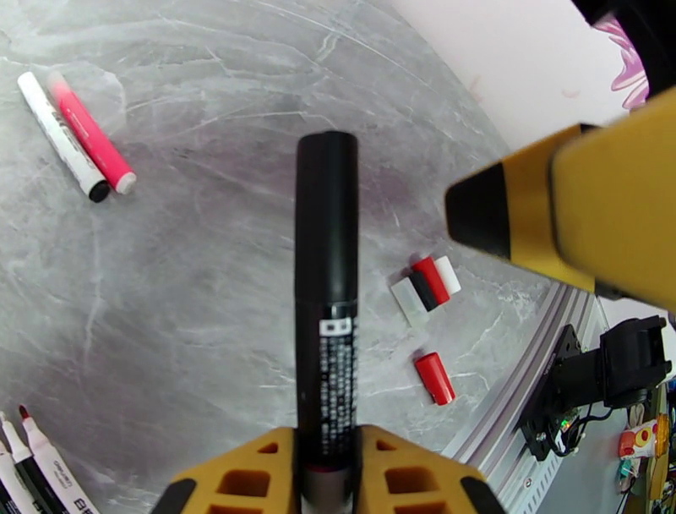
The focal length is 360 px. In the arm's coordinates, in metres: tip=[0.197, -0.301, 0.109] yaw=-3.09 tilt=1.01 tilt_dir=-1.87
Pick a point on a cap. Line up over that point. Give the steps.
Cap: at (327, 210)
Where the gripper would land: (240, 428)
Offset right in the picture: about -0.022 m, after correcting for the viewing angle (in raw pixels, the point is right of the landing spot)
Offset up in the picture: about 0.048 m
Picture right, in the arm's axes = (cos(yaw), sin(yaw)) = (cos(-3.09), sin(-3.09)) = (-0.999, -0.052)
Picture up, in the arm's axes = (-sin(yaw), cos(yaw)) = (0.052, -0.999)
Move = offset right * picture right + offset up * picture up = -0.022 * (-0.999, -0.052) + 0.048 * (0.052, -0.999) = (0.024, -0.047) m
New position = tip + move = (0.197, -0.301) + (0.024, -0.047) = (0.221, -0.348) m
Length of the move = sqrt(0.024^2 + (-0.047)^2) = 0.053 m
Lined up before moving (within 0.02 m)? 0.053 >= 0.02, so no
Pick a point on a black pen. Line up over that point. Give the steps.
Black pen: at (327, 339)
Where the gripper would land: (240, 428)
Offset right in the picture: about -0.016 m, after correcting for the viewing angle (in raw pixels, the point is right of the landing spot)
Offset up in the picture: about 0.024 m
Picture right, in the arm's axes = (cos(yaw), sin(yaw)) = (cos(-3.09), sin(-3.09)) = (-0.999, -0.052)
Picture up, in the arm's axes = (-sin(yaw), cos(yaw)) = (0.052, -0.999)
Move = offset right * picture right + offset up * picture up = -0.016 * (-0.999, -0.052) + 0.024 * (0.052, -0.999) = (0.017, -0.023) m
New position = tip + move = (0.197, -0.301) + (0.017, -0.023) = (0.214, -0.324) m
Length of the move = sqrt(0.017^2 + (-0.023)^2) = 0.029 m
Lined up before moving (within 0.02 m)? 0.029 >= 0.02, so no
